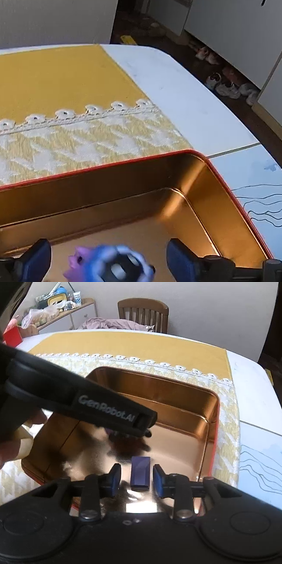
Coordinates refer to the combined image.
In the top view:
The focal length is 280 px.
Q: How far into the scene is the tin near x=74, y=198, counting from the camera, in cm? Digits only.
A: 19.7
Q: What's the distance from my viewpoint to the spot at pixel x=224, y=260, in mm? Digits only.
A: 99
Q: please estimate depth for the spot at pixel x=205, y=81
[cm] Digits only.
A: 208.4
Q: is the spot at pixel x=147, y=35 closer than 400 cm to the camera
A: Yes
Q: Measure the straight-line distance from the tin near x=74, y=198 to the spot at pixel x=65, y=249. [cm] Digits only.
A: 4.2
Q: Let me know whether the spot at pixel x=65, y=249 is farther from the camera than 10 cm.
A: Yes
